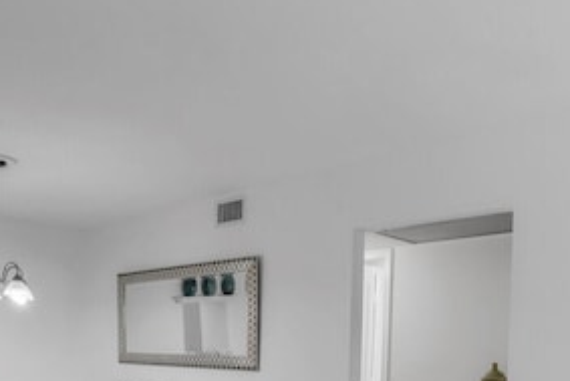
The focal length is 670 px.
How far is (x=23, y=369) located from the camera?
18.1ft

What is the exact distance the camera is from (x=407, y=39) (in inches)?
102

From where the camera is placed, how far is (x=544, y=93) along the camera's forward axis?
3.22m

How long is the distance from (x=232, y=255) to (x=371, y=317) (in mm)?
1821

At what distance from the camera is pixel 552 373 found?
3.31 metres

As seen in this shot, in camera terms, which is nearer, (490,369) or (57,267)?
(490,369)

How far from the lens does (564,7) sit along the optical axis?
2412mm

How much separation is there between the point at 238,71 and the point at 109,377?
12.5 ft

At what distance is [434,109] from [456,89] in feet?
0.83

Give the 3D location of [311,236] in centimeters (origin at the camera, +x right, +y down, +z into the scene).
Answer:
(15, 31, 440)

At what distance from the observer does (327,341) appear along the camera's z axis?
4.20 meters

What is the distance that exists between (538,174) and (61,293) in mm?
4202

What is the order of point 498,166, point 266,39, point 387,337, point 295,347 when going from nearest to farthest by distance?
point 266,39 < point 498,166 < point 295,347 < point 387,337

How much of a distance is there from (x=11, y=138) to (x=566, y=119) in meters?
2.71

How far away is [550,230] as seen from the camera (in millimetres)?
3422

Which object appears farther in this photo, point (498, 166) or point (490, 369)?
point (490, 369)

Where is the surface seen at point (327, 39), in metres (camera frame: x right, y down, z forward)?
(0.13, -0.53, 2.54)

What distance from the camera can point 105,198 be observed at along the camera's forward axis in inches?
196

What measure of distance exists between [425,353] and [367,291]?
1.13 m

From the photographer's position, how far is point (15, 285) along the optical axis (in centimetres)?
378

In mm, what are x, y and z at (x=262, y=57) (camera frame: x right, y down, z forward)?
(-100, -497, 2655)

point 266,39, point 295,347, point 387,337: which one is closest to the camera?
point 266,39

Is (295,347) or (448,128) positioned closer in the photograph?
(448,128)
